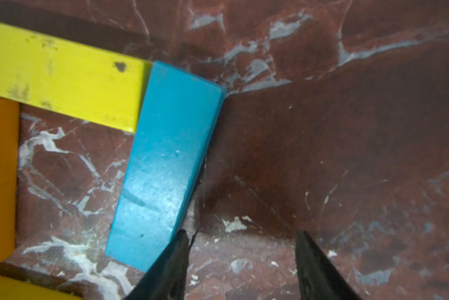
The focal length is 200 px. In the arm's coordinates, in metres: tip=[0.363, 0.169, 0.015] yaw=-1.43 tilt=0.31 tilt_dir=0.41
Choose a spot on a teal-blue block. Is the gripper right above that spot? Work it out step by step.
Teal-blue block: pixel (183, 99)
Spot straight below the gripper: (242, 227)
Offset right in the image ≈ -0.024 m
Offset up in the image ≈ 0.062 m
Image right, in the arm's axes = (cos(yaw), sin(yaw)) = (cos(-1.43), sin(-1.43)) = (0.140, -0.990)
Image up, in the arm's axes = (-sin(yaw), cos(yaw)) = (0.990, 0.140)
Move = offset right × image right + offset up × image up = -0.024 × (0.140, -0.990) + 0.062 × (0.990, 0.140) = (0.058, 0.032) m
Goal = tip + move = (0.363, 0.169) + (0.058, 0.032) = (0.421, 0.201) m
Distance to move = √(0.058² + 0.032²) = 0.066 m
Lined up (within 0.02 m)? 0.066 ≥ 0.02, so no
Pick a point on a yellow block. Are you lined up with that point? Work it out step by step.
Yellow block: pixel (76, 80)
Spot straight below the gripper: (242, 227)
Offset right in the image ≈ -0.068 m
Offset up in the image ≈ 0.068 m
Image right, in the arm's axes = (cos(yaw), sin(yaw)) = (cos(-1.43), sin(-1.43)) = (0.140, -0.990)
Image up, in the arm's axes = (-sin(yaw), cos(yaw)) = (0.990, 0.140)
Move = offset right × image right + offset up × image up = -0.068 × (0.140, -0.990) + 0.068 × (0.990, 0.140) = (0.058, 0.077) m
Goal = tip + move = (0.363, 0.169) + (0.058, 0.077) = (0.421, 0.246) m
Distance to move = √(0.058² + 0.077²) = 0.096 m
Lined up (within 0.02 m)? 0.096 ≥ 0.02, so no
